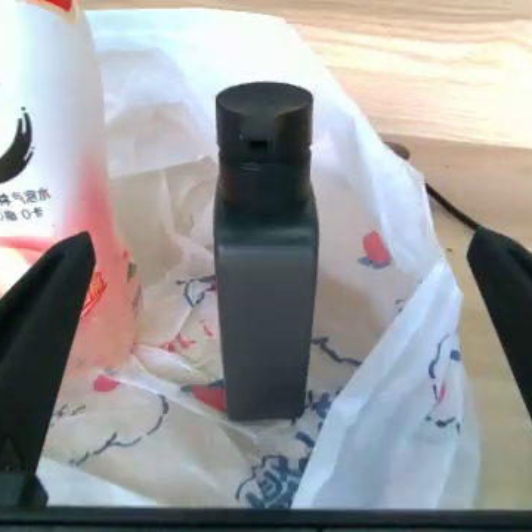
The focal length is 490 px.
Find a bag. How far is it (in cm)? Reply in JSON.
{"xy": [144, 448], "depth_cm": 21.6}
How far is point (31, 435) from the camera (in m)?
0.087
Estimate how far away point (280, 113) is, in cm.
12.8
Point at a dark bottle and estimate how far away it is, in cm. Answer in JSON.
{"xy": [266, 209], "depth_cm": 14.6}
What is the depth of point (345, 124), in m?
0.232
